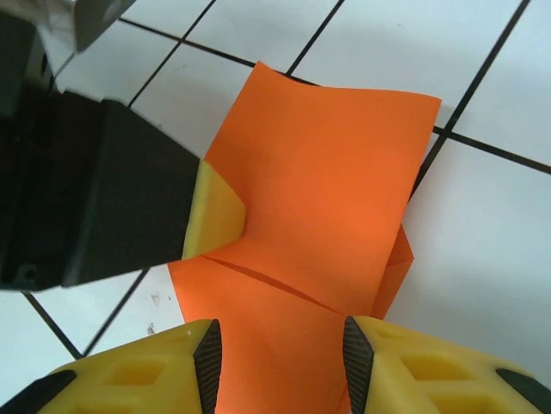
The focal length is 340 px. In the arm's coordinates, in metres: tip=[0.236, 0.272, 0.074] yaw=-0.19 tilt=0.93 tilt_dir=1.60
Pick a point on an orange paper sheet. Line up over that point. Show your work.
Orange paper sheet: pixel (320, 163)
Going straight down, the gripper lands at: (315, 345)
Gap right in the image ≈ 0.009 m
Gap up in the image ≈ 0.077 m
Image right, in the arm's axes = (cos(yaw), sin(yaw)) = (cos(-0.19), sin(-0.19)) = (0.982, -0.189)
Image up, in the arm's axes = (-sin(yaw), cos(yaw)) = (0.189, 0.982)
Move = gap right × image right + gap up × image up = 0.009 × (0.982, -0.189) + 0.077 × (0.189, 0.982) = (0.023, 0.074) m
Goal = tip + move = (0.236, 0.272) + (0.023, 0.074) = (0.259, 0.346) m
Length of the move = √(0.023² + 0.074²) = 0.077 m
Already lined up (within 0.02 m)? 0.077 ≥ 0.02, so no
